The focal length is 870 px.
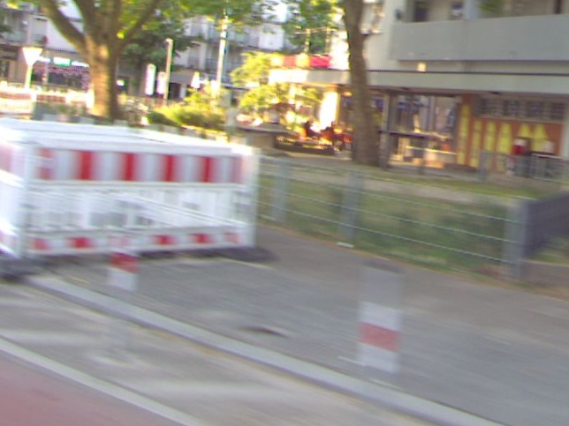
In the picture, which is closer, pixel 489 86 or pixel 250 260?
pixel 250 260

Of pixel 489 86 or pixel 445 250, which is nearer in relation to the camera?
pixel 445 250

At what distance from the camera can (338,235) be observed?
420 inches

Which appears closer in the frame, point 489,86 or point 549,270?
point 549,270

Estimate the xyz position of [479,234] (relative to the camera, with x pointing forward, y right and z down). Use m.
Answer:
(9.00, 2.04, 0.22)

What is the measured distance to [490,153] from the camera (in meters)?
24.7

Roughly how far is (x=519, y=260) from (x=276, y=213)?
4038mm

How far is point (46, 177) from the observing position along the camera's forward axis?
7.86 metres

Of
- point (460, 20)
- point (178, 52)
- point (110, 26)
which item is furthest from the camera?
point (178, 52)

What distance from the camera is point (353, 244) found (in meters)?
10.3

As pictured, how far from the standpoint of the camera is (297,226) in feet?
37.2

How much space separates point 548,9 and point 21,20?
5619 cm

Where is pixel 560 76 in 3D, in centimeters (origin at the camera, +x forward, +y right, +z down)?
(2378, 782, -375)

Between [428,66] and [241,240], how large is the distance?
81.8 feet

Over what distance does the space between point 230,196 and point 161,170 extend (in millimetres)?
1098

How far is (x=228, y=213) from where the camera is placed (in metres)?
9.44

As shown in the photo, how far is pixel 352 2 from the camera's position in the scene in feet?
86.7

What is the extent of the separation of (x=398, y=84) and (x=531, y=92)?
7057mm

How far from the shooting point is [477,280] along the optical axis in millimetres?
8670

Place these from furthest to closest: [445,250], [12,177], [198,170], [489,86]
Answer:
[489,86] > [445,250] > [198,170] > [12,177]

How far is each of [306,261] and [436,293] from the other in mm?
1717

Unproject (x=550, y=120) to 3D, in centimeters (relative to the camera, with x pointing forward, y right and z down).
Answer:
(2705, 851, -285)

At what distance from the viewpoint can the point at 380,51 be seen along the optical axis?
35.8 m
